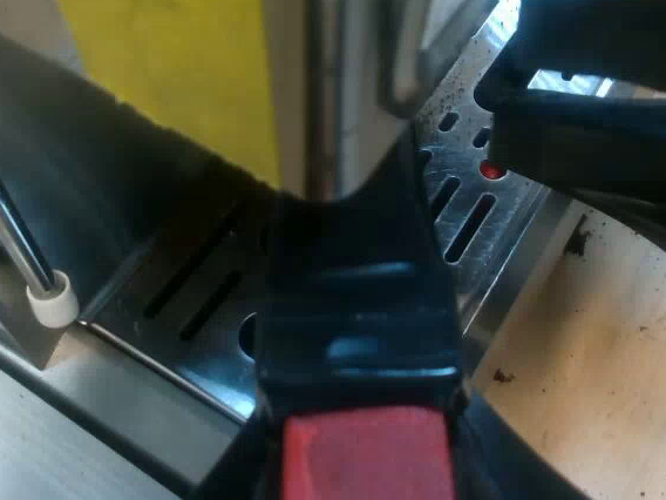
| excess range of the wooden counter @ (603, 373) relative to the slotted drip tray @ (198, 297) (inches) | 2.1 |
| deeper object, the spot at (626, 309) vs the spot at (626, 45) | spot at (626, 309) |
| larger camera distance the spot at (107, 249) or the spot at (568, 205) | spot at (568, 205) |
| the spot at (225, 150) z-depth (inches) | 2.7 |
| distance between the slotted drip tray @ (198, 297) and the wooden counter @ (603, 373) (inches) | 6.9 |
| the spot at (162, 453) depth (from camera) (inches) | 9.0 |
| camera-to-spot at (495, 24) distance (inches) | 13.1 |
